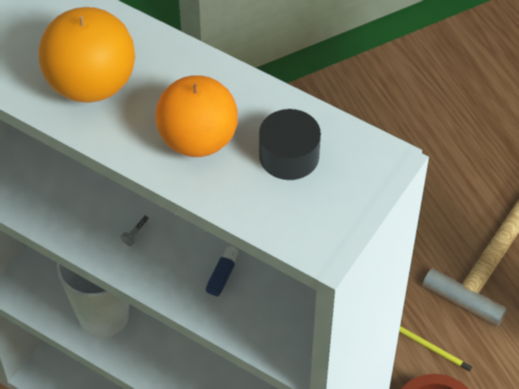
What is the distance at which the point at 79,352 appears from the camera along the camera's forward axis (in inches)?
60.52

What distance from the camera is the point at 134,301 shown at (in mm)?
1341

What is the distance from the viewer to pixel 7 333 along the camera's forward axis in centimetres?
167.9

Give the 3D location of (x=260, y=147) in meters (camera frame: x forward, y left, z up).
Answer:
(1.149, -0.001, 0.039)

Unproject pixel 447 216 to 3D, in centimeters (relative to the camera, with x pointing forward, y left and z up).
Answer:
(190.9, -25.5, -3.0)

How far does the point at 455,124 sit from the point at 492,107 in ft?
0.209

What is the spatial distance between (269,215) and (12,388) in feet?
2.394

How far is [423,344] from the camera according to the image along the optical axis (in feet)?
5.878

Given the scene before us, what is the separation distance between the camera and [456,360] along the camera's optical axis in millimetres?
1777

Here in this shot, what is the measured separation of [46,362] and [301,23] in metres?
1.481

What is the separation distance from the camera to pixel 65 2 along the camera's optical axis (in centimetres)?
127.0

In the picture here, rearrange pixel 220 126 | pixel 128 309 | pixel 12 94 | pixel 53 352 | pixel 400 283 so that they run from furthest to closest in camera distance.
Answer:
pixel 53 352, pixel 128 309, pixel 400 283, pixel 12 94, pixel 220 126

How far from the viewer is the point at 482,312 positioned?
1801 mm

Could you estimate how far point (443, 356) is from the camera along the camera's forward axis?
178.3 cm

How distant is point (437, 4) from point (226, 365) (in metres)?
1.867

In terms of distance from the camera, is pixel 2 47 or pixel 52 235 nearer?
pixel 2 47

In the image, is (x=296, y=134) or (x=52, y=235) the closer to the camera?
(x=296, y=134)

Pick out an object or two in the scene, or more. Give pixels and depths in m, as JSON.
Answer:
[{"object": "hammer", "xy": [478, 275], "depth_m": 1.826}, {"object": "bolt", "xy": [130, 236], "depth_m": 1.359}]
